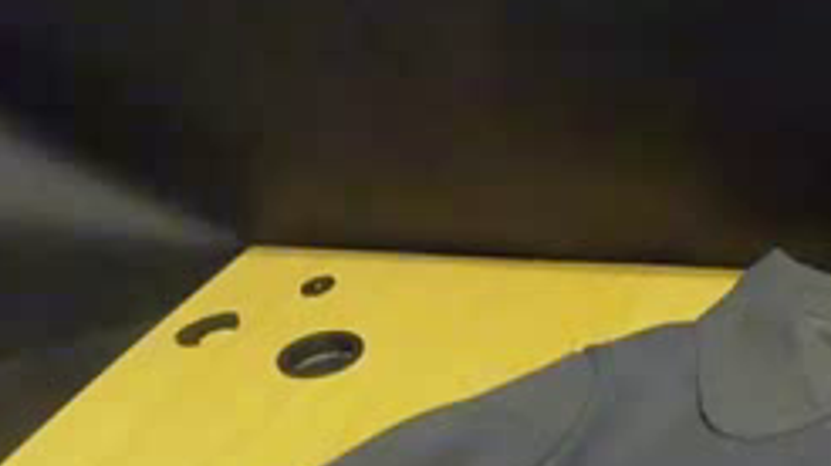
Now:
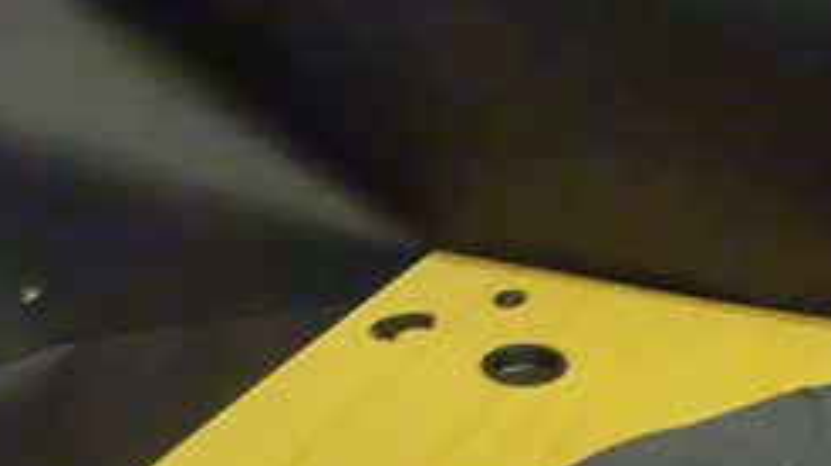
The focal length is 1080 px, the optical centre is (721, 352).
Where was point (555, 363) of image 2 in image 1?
[353, 347]
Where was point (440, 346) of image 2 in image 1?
[242, 345]
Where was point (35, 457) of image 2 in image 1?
out of view
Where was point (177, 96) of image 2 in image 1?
out of view
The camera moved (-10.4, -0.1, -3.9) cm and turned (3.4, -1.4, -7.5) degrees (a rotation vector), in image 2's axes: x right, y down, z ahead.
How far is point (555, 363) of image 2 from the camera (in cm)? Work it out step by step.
Match in image 1: (353, 347)
Lens distortion: too large to triangulate
Depth ~ 65.9 cm
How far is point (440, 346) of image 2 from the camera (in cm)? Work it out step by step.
Match in image 1: (242, 345)
Lens distortion: too large to triangulate
Depth ~ 67.0 cm
